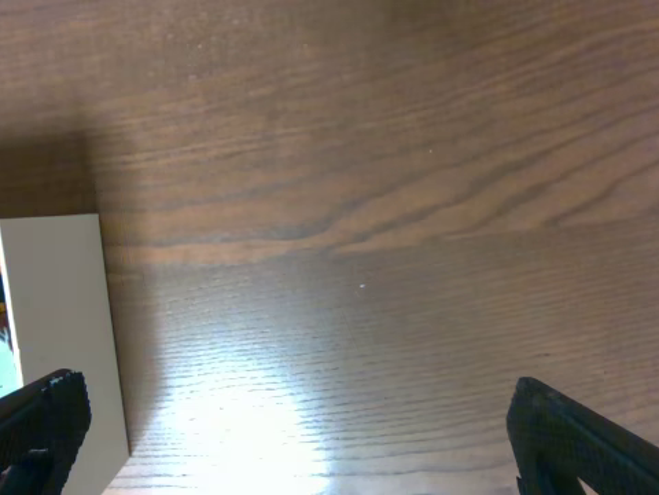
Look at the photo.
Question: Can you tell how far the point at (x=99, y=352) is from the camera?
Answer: Relative to the camera, the point at (x=99, y=352) sits at a depth of 29 cm.

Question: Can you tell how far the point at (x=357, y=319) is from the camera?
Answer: Relative to the camera, the point at (x=357, y=319) sits at a depth of 32 cm.

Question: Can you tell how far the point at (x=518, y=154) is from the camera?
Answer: Relative to the camera, the point at (x=518, y=154) sits at a depth of 31 cm.

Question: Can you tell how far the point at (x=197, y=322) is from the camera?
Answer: Relative to the camera, the point at (x=197, y=322) sits at a depth of 32 cm.

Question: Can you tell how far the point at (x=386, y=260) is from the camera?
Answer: Relative to the camera, the point at (x=386, y=260) sits at a depth of 31 cm.

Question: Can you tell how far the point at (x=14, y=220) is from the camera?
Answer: Relative to the camera, the point at (x=14, y=220) sits at a depth of 22 cm.

